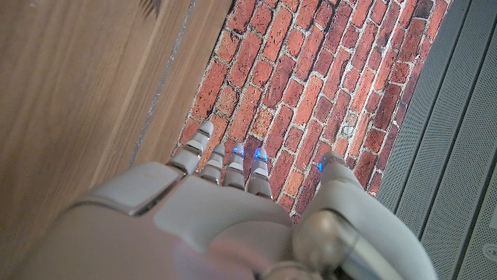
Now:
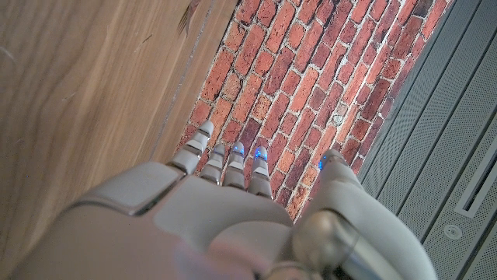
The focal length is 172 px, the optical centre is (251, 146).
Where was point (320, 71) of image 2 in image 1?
[324, 78]
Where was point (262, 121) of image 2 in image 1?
[263, 138]
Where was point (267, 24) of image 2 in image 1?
[263, 31]
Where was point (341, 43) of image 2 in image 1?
[344, 49]
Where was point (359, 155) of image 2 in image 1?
[377, 169]
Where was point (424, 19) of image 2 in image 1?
[427, 20]
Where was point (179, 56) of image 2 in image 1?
[151, 51]
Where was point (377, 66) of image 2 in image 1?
[383, 71]
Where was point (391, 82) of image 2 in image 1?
[402, 86]
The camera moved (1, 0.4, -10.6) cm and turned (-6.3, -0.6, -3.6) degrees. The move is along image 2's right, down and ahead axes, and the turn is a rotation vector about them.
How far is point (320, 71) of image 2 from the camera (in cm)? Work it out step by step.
Match in image 1: (324, 78)
Lens distortion: small, but non-square pixels can throw off triangulation
Depth ~ 73.0 cm
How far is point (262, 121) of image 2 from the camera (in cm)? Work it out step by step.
Match in image 1: (263, 138)
Lens distortion: small
Corrected for the turn = (263, 138) rotated by (6.3, 0.6, 3.6) degrees = (266, 120)
Parallax in x = 266 - 262 = 4 px, too small to triangulate
Depth ~ 71.6 cm
